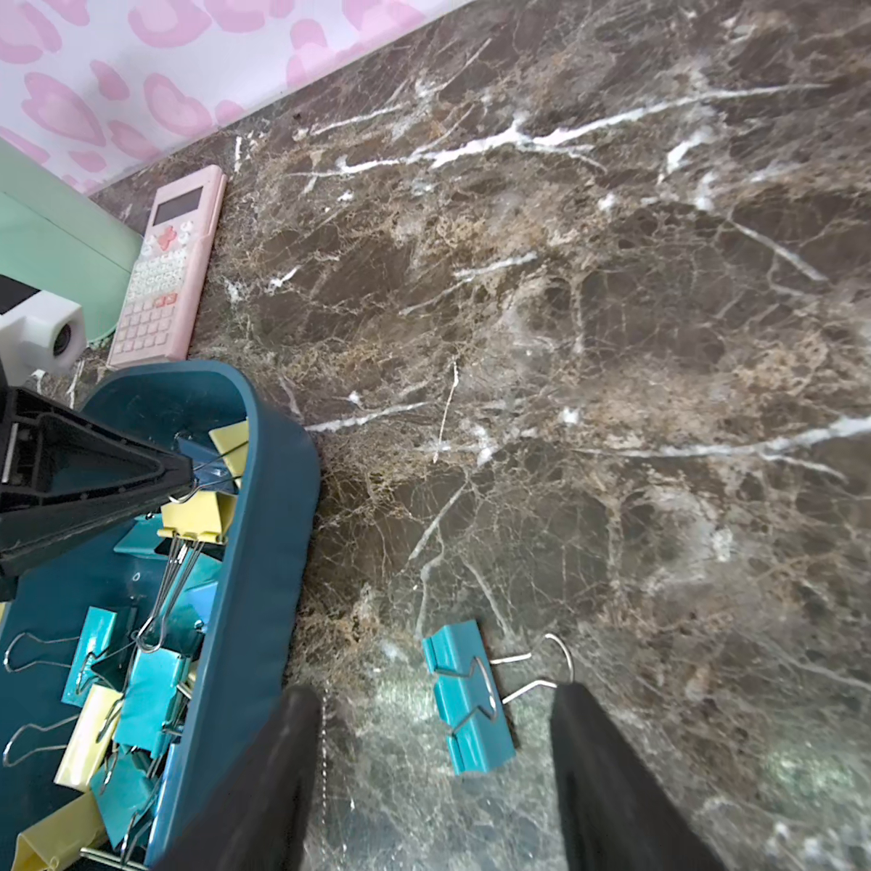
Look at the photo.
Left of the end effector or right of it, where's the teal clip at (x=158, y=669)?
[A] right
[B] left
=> [B] left
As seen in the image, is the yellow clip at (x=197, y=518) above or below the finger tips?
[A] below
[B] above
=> [B] above
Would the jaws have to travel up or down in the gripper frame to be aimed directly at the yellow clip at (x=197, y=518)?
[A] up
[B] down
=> [B] down
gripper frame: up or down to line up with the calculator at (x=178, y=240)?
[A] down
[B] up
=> [B] up
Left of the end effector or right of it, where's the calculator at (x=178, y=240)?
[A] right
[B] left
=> [B] left
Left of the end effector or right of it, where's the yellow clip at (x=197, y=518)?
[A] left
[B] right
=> [A] left
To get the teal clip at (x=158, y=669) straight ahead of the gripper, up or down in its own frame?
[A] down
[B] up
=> [A] down
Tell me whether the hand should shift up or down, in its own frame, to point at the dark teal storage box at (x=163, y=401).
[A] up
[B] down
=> [B] down
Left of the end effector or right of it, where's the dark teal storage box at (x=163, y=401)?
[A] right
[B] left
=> [B] left
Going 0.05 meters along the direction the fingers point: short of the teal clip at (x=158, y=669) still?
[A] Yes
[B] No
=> [A] Yes
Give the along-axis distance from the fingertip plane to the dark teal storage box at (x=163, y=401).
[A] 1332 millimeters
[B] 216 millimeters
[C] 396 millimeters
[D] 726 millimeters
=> [B] 216 millimeters
